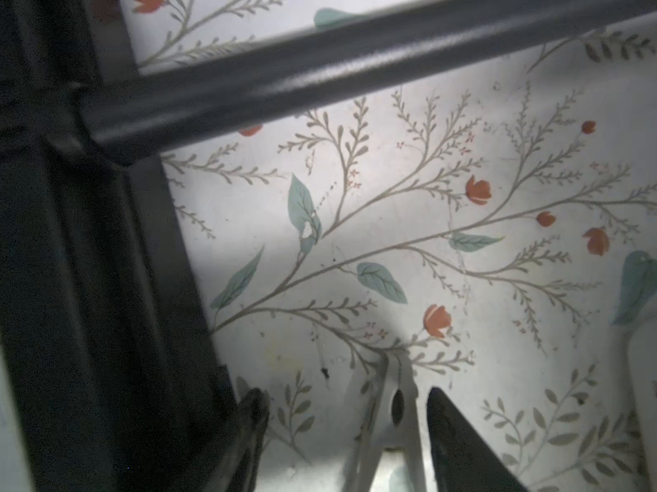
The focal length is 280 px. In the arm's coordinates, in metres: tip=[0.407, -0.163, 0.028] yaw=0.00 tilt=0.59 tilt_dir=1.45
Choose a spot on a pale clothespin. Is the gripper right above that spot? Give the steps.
Pale clothespin: at (397, 408)
Where the gripper would land: (340, 388)
Offset right in the picture ≈ 0.020 m
Offset up in the picture ≈ -0.003 m
Picture right, in the arm's axes = (cos(yaw), sin(yaw)) = (cos(0.00), sin(0.00)) = (1.000, 0.000)
Picture up, in the arm's axes = (-sin(yaw), cos(yaw)) = (0.000, 1.000)
Move = offset right × picture right + offset up × picture up = 0.020 × (1.000, 0.000) + (-0.003) × (0.000, 1.000) = (0.020, -0.003) m
Goal = tip + move = (0.407, -0.163) + (0.020, -0.003) = (0.427, -0.166) m
Length of the move = √(0.020² + (-0.003)²) = 0.02022 m
Lined up (within 0.02 m)? 0.02022 ≥ 0.02, so no
